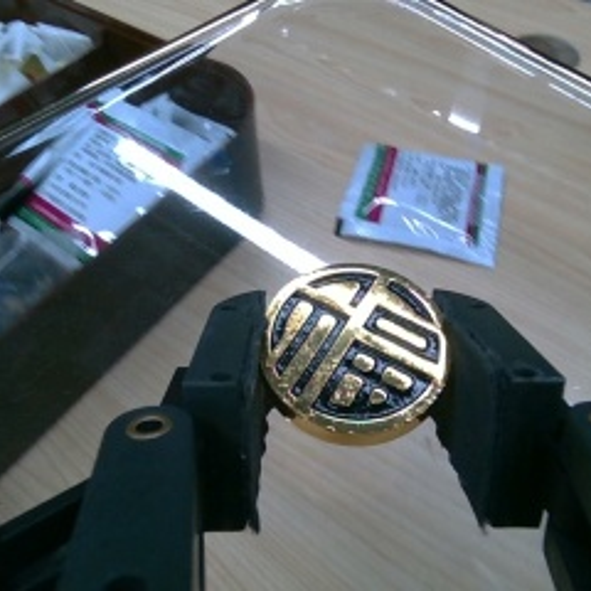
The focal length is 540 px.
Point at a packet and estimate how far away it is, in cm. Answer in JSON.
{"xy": [424, 198], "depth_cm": 29.1}
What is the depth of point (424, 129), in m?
0.329
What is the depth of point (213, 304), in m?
0.261
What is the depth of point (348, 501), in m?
0.207
